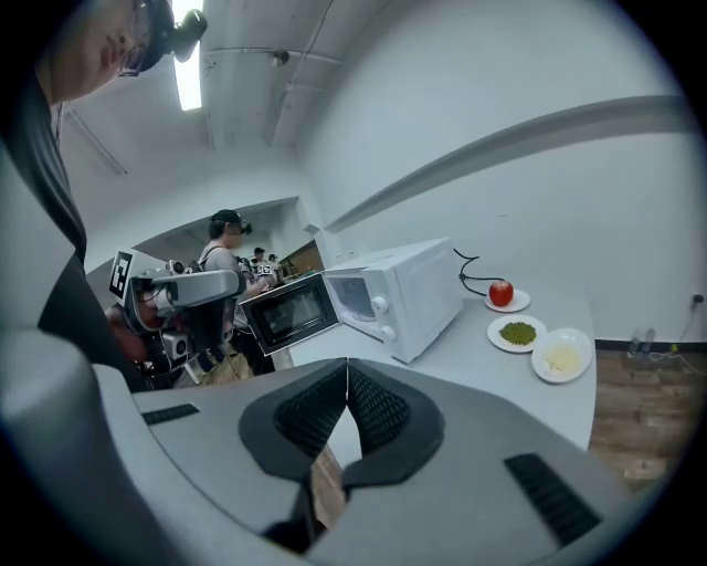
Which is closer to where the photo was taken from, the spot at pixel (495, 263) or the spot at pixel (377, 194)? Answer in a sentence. That's the spot at pixel (495, 263).
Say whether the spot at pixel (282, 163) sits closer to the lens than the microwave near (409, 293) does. no
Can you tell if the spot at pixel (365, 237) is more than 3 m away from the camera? no
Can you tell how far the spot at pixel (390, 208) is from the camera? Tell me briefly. About 1.6 m from the camera.
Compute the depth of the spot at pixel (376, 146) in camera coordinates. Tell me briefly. 1.3 m or so.
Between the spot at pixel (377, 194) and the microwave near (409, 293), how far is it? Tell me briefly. Just about 1.5 m.
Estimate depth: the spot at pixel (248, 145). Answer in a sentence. That's 2.0 m.
